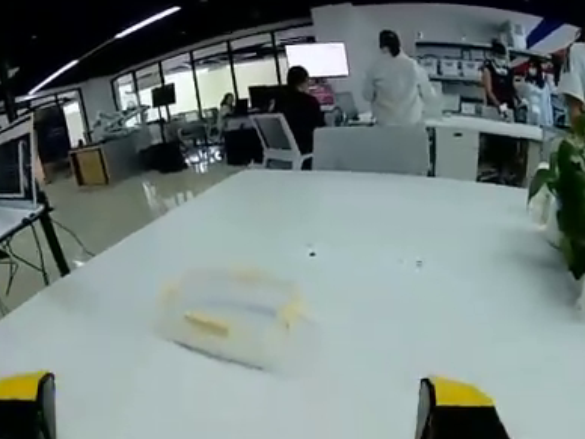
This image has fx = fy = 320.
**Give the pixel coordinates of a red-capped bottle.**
Red-capped bottle not found

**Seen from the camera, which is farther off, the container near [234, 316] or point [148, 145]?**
point [148, 145]

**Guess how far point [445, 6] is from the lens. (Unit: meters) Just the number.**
3.66

